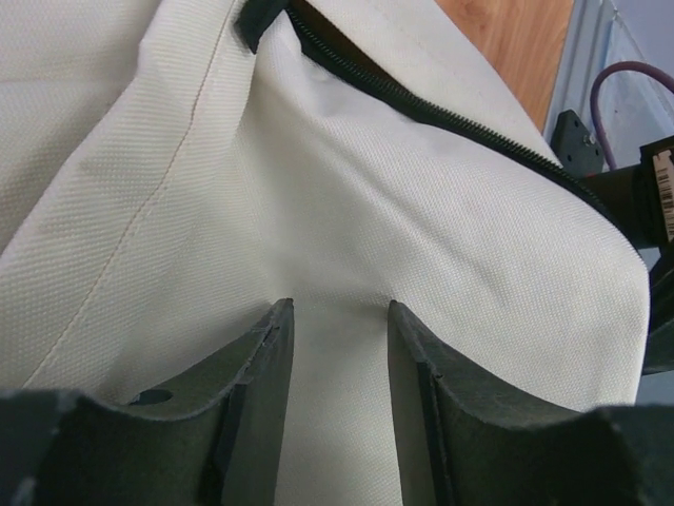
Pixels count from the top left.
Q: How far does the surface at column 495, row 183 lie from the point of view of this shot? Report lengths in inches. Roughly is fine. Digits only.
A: 6
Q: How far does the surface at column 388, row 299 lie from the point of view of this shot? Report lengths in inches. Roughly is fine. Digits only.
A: 6
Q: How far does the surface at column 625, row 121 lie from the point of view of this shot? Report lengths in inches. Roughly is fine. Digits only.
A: 20
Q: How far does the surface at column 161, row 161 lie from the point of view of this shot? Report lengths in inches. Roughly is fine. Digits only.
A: 5
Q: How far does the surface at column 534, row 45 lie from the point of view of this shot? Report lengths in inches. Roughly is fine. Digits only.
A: 16
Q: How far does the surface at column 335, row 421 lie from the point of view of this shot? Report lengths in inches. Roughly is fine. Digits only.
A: 6
